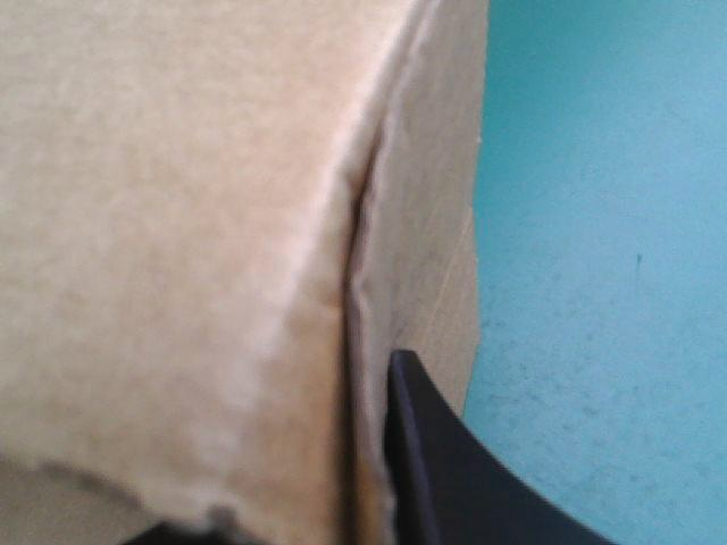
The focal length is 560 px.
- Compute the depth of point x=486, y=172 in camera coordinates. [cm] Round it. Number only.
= 25
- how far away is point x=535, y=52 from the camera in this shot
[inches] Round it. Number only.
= 11
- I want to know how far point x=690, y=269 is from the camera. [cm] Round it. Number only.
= 21
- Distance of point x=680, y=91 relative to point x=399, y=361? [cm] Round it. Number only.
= 21
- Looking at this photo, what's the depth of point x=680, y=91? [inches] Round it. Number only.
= 10
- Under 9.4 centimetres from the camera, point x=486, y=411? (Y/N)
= N
